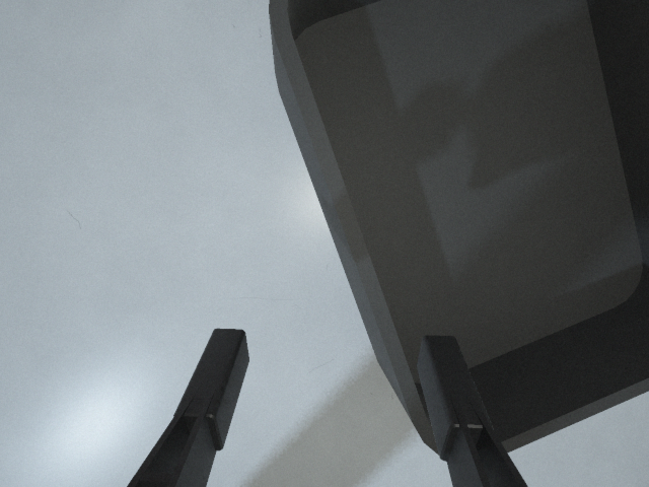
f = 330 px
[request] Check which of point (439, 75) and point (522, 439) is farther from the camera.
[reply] point (439, 75)
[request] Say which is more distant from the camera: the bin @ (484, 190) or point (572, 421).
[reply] the bin @ (484, 190)
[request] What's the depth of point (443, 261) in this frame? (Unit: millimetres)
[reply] around 209 millimetres
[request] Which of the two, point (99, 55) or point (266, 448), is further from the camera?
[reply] point (266, 448)
